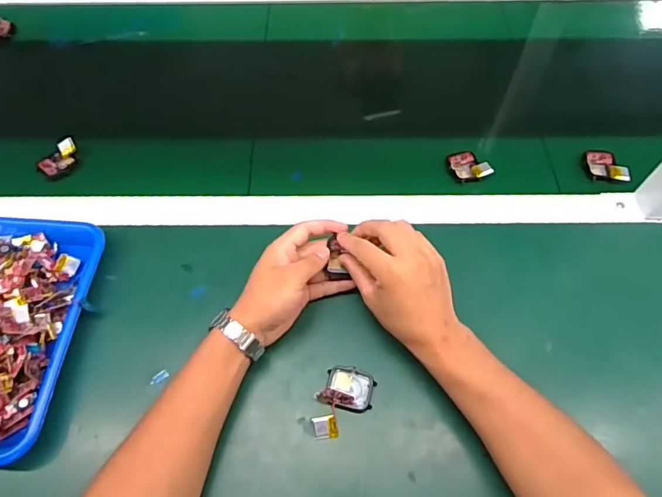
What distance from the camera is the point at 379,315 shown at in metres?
0.437

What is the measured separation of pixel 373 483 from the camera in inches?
16.53

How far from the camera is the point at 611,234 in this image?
0.534m

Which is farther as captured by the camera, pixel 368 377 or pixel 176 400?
pixel 368 377

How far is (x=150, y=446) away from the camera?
380 millimetres

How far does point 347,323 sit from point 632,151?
1.325 feet

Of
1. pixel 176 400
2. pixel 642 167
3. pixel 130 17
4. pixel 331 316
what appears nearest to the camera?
pixel 176 400

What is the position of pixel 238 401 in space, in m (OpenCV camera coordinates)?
(-0.090, 0.148, 0.452)

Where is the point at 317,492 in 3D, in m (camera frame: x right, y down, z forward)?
(-0.012, 0.217, 0.416)

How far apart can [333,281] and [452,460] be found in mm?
201

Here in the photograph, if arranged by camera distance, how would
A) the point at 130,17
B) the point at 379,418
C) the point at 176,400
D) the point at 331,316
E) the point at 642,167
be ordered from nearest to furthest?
the point at 176,400 < the point at 379,418 < the point at 331,316 < the point at 642,167 < the point at 130,17

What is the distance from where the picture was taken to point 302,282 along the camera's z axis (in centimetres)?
43.7

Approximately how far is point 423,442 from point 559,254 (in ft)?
0.884

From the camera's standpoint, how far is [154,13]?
879 mm

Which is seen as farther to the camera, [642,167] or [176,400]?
[642,167]

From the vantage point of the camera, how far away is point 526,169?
0.602m

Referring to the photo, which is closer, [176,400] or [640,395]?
[176,400]

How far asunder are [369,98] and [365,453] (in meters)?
0.950

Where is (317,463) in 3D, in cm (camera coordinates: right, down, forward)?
(-1.3, 19.6, 42.7)

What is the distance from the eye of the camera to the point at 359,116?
124.4 cm

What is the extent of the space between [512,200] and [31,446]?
587 mm

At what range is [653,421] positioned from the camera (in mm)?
449

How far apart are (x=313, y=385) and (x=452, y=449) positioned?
0.141 meters
